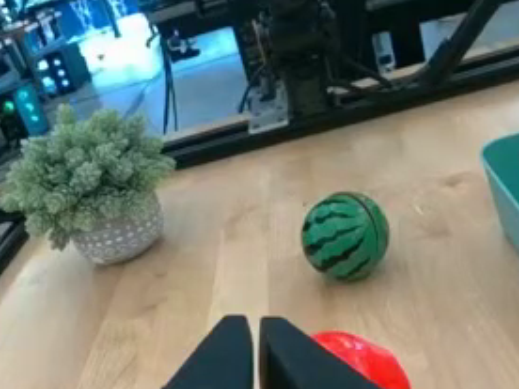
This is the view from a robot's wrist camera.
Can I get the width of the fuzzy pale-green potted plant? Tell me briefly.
Just about 13.1 centimeters.
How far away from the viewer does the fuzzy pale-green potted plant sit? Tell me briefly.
Roughly 51.6 centimeters from the viewpoint.
